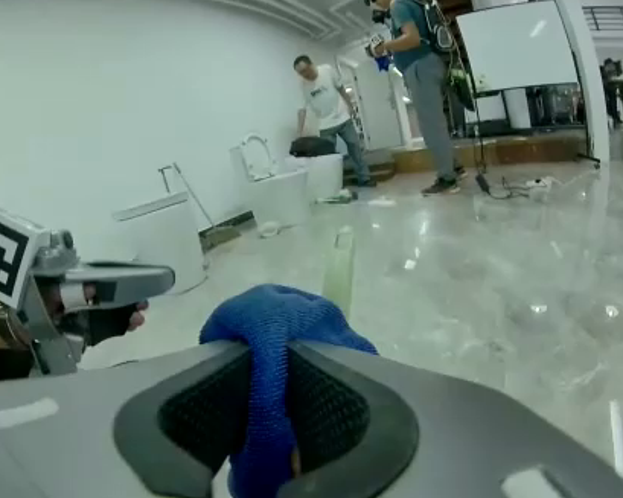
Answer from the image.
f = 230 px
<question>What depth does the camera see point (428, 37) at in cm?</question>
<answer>around 107.8 cm</answer>
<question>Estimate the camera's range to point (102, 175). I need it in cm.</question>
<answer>around 113.3 cm</answer>
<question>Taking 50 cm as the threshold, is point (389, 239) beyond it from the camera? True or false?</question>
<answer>true</answer>
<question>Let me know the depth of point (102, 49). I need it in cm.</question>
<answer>around 90.0 cm</answer>
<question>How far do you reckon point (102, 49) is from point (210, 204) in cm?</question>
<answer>around 154.6 cm</answer>
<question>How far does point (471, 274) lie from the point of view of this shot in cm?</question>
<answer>around 70.8 cm</answer>
